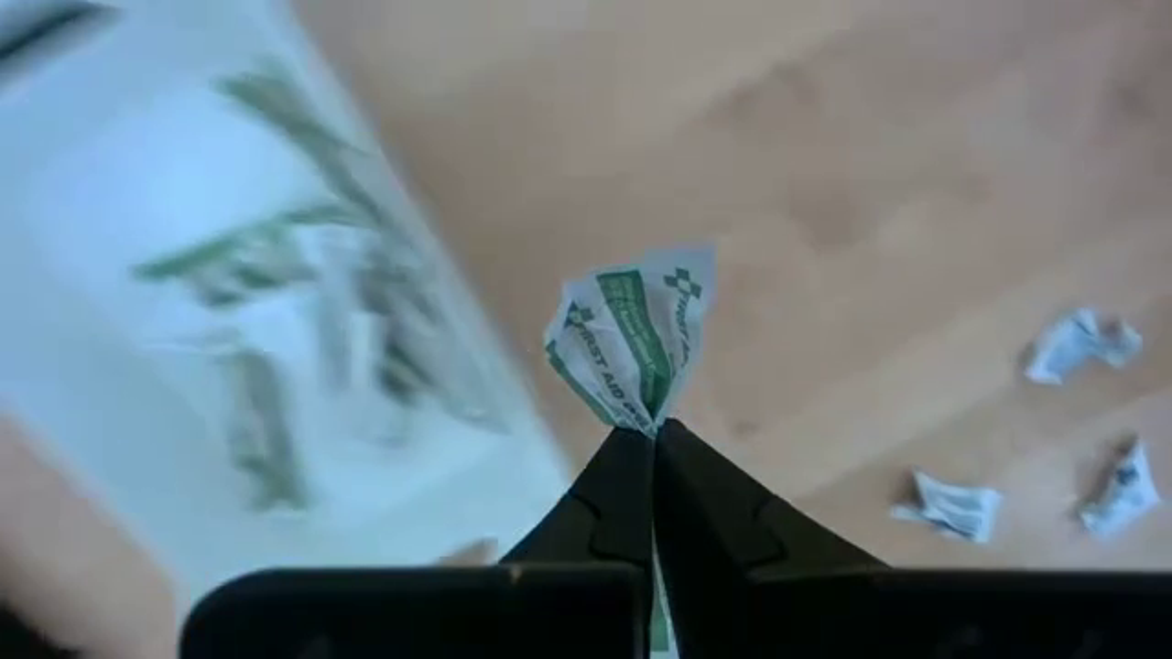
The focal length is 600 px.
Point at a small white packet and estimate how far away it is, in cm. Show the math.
Location: (958, 509)
Endpoints: (939, 530), (950, 486)
Size in pixels = sqrt((950 - 939)^2 + (530 - 486)^2) = 45 px
Physical size: about 2.4 cm
Distance = focal length * physical size / size in pixels = 600 * 2.4 / 45 = 32.0 cm
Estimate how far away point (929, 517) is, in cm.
29.8
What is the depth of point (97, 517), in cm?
25.1
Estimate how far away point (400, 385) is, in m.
0.24
